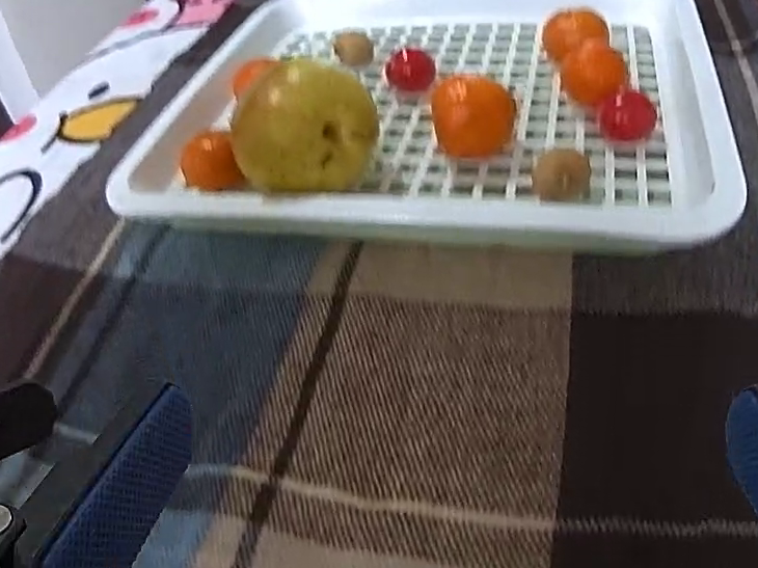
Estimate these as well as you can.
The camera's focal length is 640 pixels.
**Leave the rightmost of the two items and take the other. Which one gets taken, the pear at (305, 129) or the orange at (472, 110)? Return JSON.**
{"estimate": "the pear"}

**Splitting the image with a vertical line between the orange at (472, 110) and the pear, is the pear in the right or left part? Return JSON.**
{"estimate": "left"}

